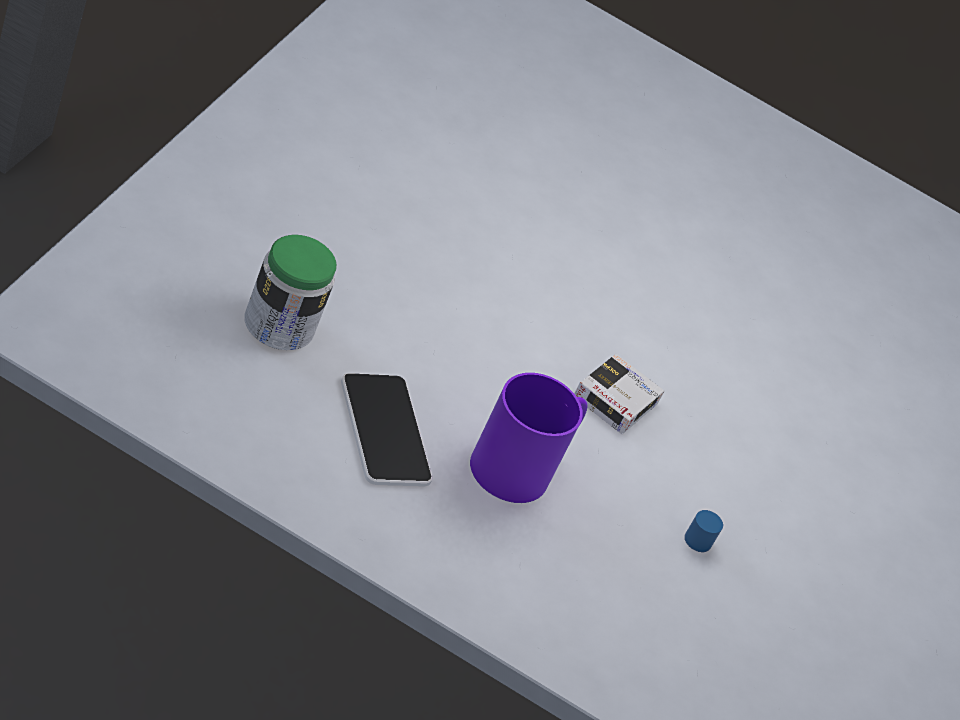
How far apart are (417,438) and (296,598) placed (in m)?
1.066

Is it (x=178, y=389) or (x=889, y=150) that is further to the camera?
(x=889, y=150)

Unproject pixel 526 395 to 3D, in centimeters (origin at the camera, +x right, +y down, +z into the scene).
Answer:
(5.0, 3.8, 256.9)

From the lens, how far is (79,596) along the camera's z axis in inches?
135.94

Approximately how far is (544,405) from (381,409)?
0.581 ft

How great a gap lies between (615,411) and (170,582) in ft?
3.537

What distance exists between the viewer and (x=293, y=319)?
2.570m

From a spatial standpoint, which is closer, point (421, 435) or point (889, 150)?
point (421, 435)

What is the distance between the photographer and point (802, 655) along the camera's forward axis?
2.540m

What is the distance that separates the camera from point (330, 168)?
2850mm

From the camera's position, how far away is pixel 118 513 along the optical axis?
358.4 centimetres

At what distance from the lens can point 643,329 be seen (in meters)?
2.828

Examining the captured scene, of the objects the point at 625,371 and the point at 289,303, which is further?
the point at 625,371

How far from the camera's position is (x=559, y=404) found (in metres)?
2.563

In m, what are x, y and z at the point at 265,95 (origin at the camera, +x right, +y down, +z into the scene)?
(-0.262, -0.324, 2.907)

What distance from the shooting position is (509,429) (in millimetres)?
2500

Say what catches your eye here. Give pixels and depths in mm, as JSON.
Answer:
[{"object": "jar", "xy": [291, 292], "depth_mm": 2544}, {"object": "cylinder", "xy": [703, 531], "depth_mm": 2578}]

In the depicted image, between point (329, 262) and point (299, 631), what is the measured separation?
3.612 ft
